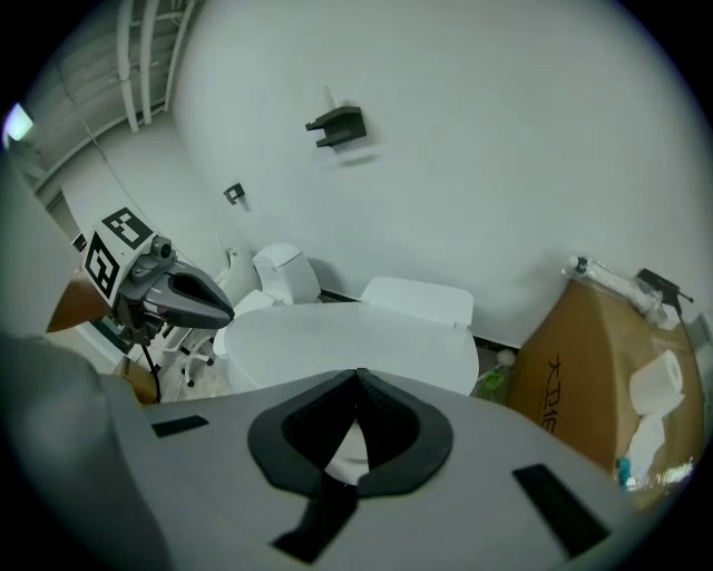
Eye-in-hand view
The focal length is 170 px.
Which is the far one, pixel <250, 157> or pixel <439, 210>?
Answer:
Pixel <250, 157>
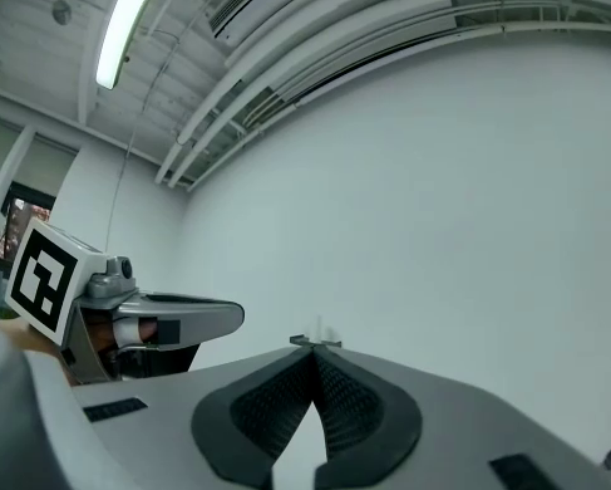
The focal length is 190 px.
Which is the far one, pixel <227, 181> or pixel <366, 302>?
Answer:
Pixel <227, 181>
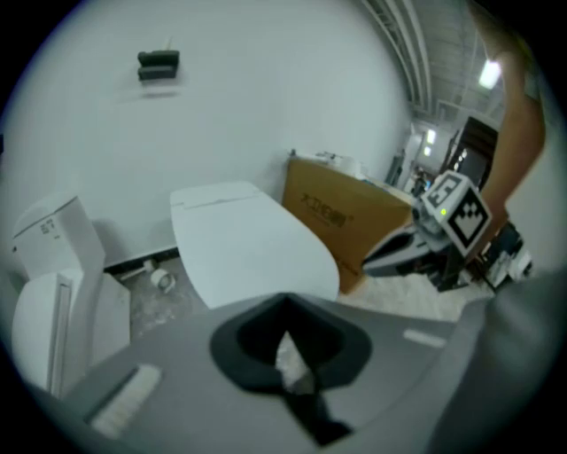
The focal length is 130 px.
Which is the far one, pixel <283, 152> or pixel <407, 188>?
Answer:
Pixel <407, 188>
